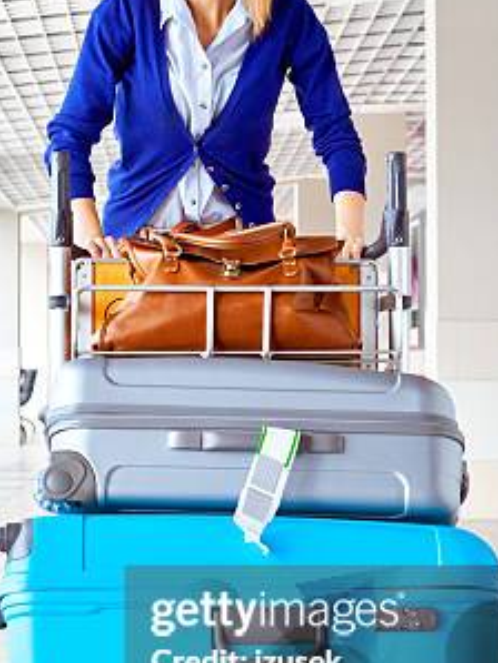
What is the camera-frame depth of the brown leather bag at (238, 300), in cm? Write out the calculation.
Opposite edges: (105, 308), (360, 311)
Physical span parallel to the image plane ≈ 36.7 cm
Span in the image = √((360 - 105)² + (311 - 308)²) = 255 px
Focal length ≈ 1730 px
Depth = focal length × physical span / span in the image = 1730 × 36.7 / 255 = 249.0 cm
